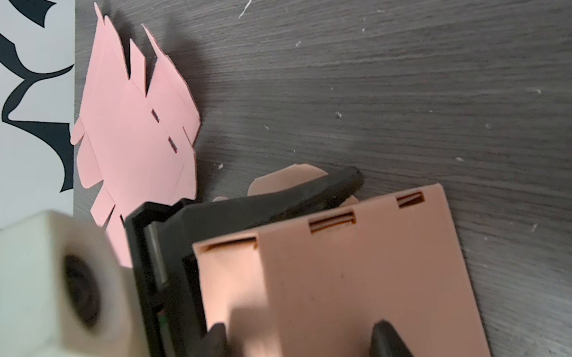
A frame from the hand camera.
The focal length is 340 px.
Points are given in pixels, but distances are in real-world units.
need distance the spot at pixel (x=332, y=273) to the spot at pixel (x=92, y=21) about 51.9 cm
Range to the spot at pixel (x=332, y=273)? about 9.8 cm
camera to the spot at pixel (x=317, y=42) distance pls about 19.5 cm
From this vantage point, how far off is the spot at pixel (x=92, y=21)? about 46.7 cm
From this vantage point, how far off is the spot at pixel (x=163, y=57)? about 29.1 cm
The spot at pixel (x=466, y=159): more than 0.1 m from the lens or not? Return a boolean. true
